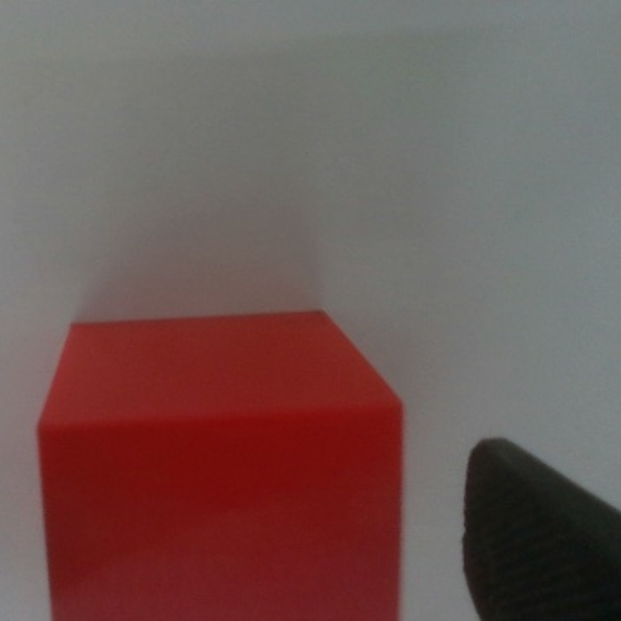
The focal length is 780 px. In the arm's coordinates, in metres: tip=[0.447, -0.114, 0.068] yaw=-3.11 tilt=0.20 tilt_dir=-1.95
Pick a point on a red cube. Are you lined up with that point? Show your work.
Red cube: pixel (223, 463)
Going straight down, the gripper lands at: (241, 502)
Gap right in the picture ≈ -0.004 m
Gap up in the picture ≈ 0.012 m
Picture right, in the arm's axes = (cos(yaw), sin(yaw)) = (cos(-3.11), sin(-3.11)) = (-1.000, -0.032)
Picture up, in the arm's axes = (-sin(yaw), cos(yaw)) = (0.032, -1.000)
Move = gap right × picture right + gap up × picture up = -0.004 × (-1.000, -0.032) + 0.012 × (0.032, -1.000) = (0.004, -0.012) m
New position = tip + move = (0.447, -0.114) + (0.004, -0.012) = (0.451, -0.126) m
Distance to move = √(0.004² + (-0.012)²) = 0.013 m
Lined up (within 0.02 m)? 0.013 < 0.02, so yes
